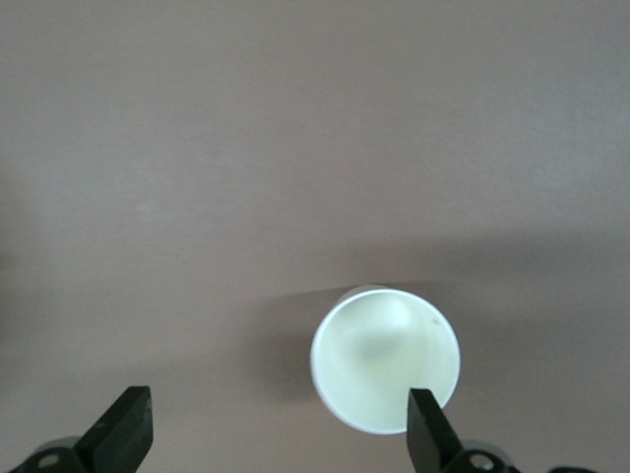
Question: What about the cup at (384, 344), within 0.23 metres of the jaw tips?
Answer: Yes.

